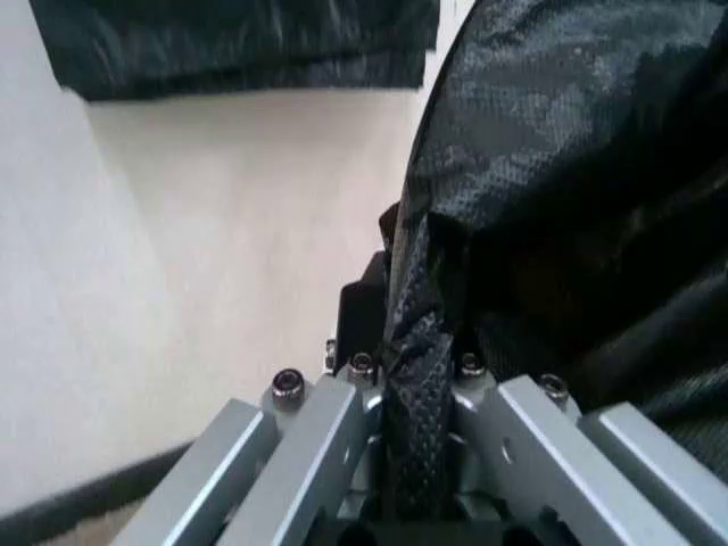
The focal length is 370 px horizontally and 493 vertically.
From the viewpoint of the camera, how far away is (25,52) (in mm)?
280

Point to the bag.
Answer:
[568, 172]

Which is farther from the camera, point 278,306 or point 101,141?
point 278,306

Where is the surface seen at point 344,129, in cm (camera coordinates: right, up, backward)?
(-2.1, 12.4, -40.9)

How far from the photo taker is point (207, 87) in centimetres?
29.8

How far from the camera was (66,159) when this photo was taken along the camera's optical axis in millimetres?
319

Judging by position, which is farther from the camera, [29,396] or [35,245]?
[29,396]

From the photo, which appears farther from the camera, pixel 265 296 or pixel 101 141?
pixel 265 296

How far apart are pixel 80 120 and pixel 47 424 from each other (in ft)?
0.901

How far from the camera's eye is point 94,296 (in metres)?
0.376

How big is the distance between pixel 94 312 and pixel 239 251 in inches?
6.06

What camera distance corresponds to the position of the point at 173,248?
1.275ft

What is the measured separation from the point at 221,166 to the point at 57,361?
0.237 metres

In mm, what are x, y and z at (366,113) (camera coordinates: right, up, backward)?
(5, 138, -411)

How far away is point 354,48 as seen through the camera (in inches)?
12.24

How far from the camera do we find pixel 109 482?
0.477 meters

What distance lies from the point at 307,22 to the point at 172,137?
156 mm

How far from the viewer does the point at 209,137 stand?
0.357 meters
